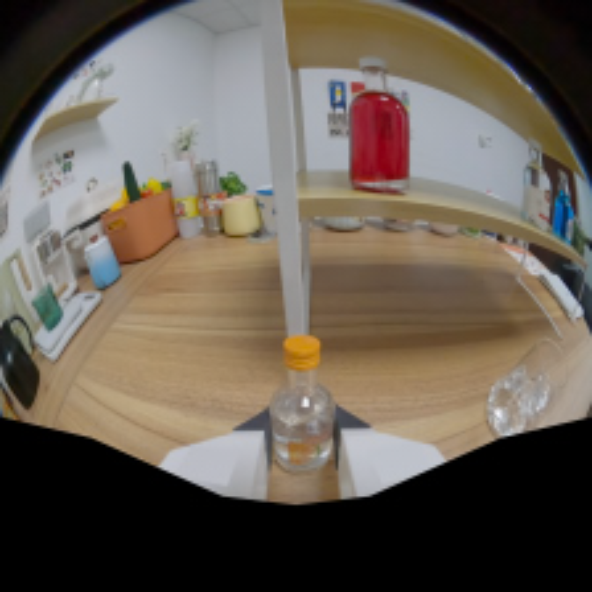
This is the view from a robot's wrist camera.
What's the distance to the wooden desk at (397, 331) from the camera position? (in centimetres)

24.7 cm

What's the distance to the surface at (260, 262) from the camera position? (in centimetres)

40.8 cm

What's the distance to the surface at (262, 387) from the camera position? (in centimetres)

20.1 cm

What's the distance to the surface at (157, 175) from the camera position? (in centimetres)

90.9 cm

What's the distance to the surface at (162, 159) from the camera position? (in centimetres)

91.9 cm

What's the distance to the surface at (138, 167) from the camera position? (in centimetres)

74.8 cm

